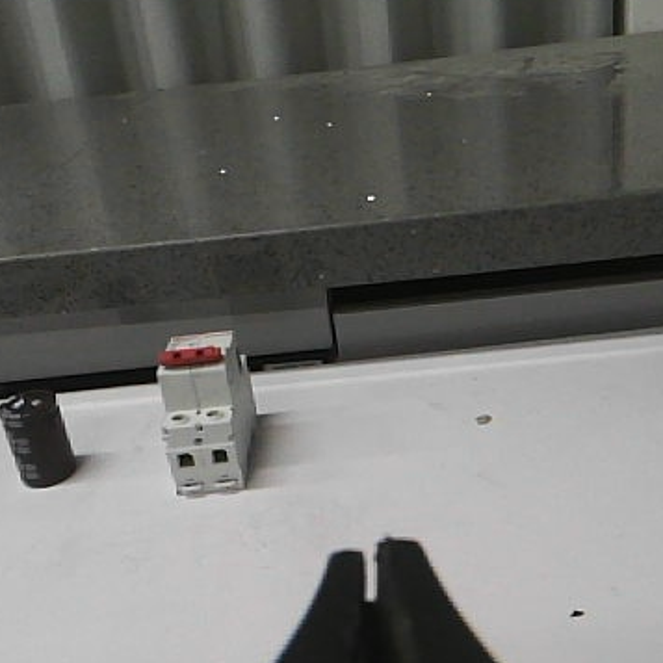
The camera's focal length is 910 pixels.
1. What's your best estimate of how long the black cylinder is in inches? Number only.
2
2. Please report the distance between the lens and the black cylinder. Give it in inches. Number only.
19
